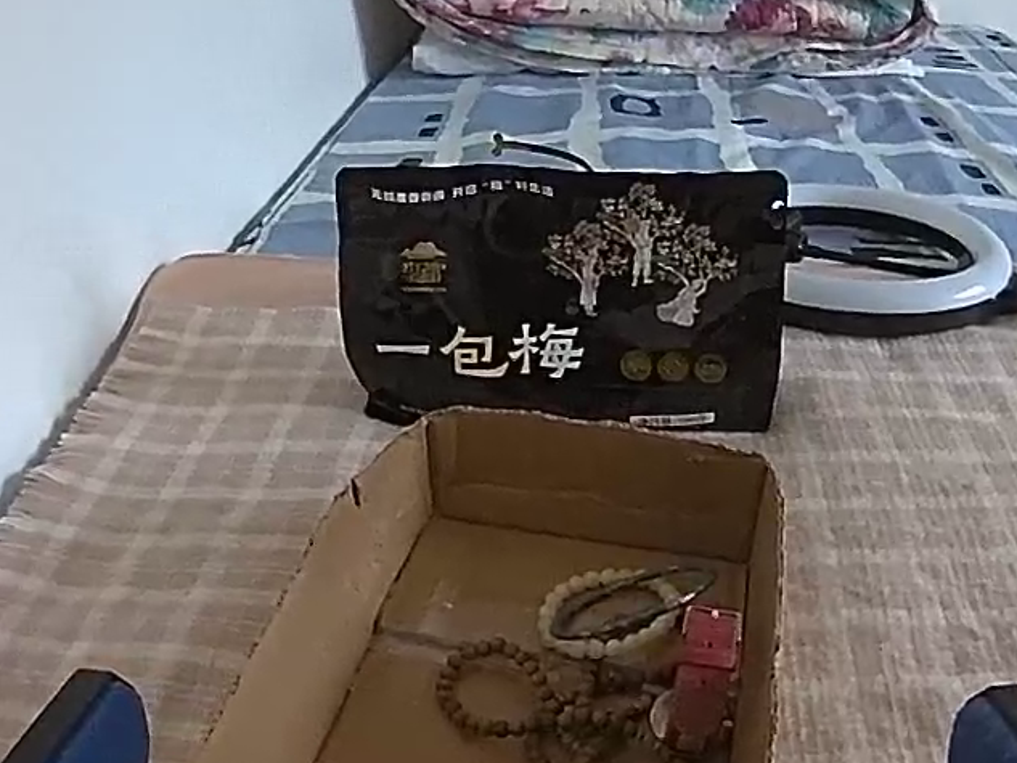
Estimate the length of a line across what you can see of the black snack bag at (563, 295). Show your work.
Physical size: about 23.4 cm
Edge pixels: (339, 288), (781, 302)
Apparent size = sqrt((781 - 339)^2 + (302 - 288)^2) = 442 px
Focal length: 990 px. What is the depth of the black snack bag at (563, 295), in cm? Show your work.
Distance = focal length * physical size / apparent size = 990 * 23.4 / 442 = 52.4 cm
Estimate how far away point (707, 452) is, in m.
0.43
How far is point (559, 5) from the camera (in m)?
1.19
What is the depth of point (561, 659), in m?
0.40
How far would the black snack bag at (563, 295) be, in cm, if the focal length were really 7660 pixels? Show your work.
Distance = focal length * physical size / apparent size = 7660 * 23.4 / 442 = 405.5 cm
